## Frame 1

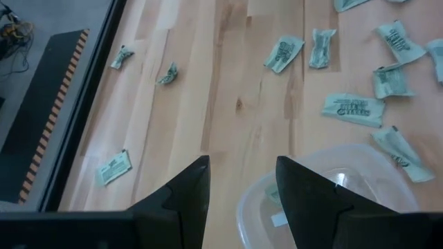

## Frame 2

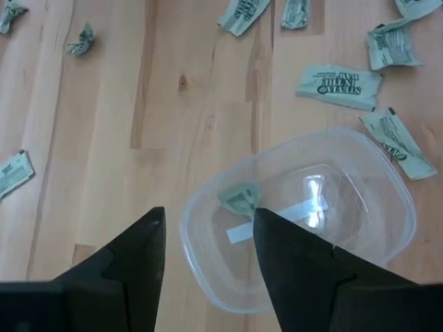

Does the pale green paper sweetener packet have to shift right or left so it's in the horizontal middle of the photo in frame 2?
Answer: left
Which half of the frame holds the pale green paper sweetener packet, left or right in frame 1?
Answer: right
